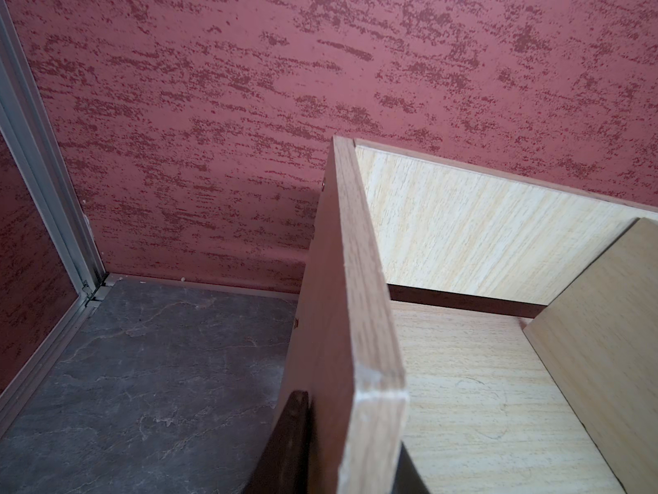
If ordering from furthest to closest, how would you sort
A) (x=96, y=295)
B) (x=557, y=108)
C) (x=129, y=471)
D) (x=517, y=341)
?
(x=96, y=295)
(x=557, y=108)
(x=129, y=471)
(x=517, y=341)

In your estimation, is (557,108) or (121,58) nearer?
(121,58)

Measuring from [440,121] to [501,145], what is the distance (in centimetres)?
10.2

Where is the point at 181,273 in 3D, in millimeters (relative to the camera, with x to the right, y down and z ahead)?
(-273, 45, 522)

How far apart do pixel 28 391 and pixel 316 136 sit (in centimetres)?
47.4

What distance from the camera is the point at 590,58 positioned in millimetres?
327

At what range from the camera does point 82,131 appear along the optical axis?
1.196 feet

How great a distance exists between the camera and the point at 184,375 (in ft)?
1.279

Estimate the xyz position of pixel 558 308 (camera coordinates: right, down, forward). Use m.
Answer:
(0.176, 0.044, 0.208)

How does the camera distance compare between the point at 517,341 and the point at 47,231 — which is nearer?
the point at 517,341

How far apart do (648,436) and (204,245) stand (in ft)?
1.732

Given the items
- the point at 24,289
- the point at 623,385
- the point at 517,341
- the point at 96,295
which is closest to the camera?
the point at 623,385

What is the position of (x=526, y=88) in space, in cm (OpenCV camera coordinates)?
(25.3, -19.0, 34.6)

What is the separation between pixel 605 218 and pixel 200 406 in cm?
44.6

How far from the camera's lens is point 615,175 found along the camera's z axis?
16.88 inches

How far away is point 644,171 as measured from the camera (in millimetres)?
427

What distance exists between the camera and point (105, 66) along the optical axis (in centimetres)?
32.2

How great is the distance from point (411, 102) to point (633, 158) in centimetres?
37.1

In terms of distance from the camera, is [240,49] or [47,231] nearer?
[240,49]

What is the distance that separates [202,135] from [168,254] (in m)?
0.225

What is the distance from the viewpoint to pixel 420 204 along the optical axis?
157 millimetres

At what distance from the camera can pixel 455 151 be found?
395 millimetres

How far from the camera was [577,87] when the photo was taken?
1.138 ft
